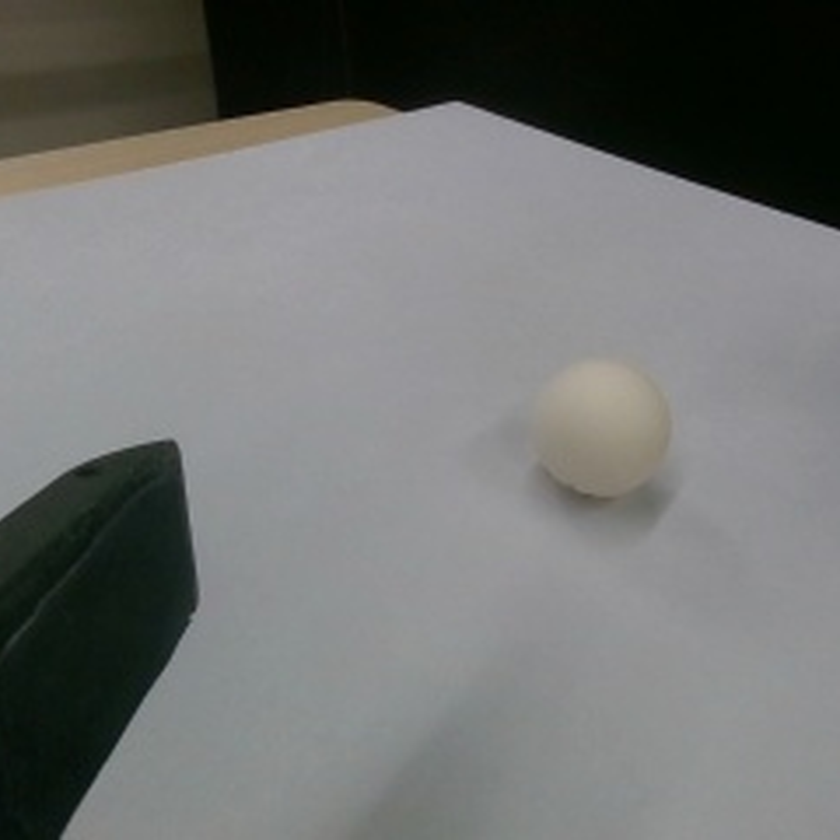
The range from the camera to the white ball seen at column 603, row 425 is 20.5 centimeters.
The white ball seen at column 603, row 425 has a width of 3.7 centimeters.
